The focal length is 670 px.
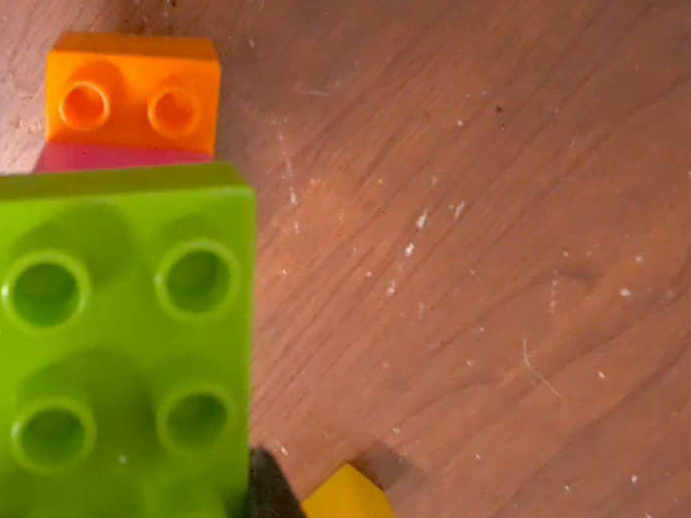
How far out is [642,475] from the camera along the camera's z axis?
0.234 m

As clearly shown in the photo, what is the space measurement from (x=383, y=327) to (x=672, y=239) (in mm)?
73

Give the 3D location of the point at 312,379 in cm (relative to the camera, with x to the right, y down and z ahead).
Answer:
(-1.1, 3.0, 19.8)

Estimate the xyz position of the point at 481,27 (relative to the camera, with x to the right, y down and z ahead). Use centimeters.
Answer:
(3.0, -5.1, 16.6)

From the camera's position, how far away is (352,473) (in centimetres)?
21.0

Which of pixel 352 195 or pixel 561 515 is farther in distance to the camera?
pixel 561 515

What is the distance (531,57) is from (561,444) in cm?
10.4

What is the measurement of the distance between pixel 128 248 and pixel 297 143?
0.100m

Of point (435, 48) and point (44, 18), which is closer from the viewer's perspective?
point (44, 18)

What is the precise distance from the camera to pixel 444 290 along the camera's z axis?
0.195 meters

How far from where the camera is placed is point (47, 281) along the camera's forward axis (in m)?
0.071

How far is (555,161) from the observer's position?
0.609 ft

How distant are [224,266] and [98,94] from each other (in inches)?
2.33

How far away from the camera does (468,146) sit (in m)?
0.179

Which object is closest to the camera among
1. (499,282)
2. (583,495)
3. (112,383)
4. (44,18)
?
(112,383)

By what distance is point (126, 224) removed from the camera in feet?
0.233

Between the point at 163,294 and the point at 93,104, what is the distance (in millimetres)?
62

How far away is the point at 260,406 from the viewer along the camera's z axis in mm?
198

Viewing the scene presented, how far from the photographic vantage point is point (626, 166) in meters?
0.191

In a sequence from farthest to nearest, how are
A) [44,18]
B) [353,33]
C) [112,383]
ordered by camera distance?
[353,33], [44,18], [112,383]

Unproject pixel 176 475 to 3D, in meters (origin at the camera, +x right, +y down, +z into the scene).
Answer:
(-0.021, 0.024, 0.085)

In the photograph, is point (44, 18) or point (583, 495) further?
point (583, 495)

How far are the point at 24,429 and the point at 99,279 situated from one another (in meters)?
0.018
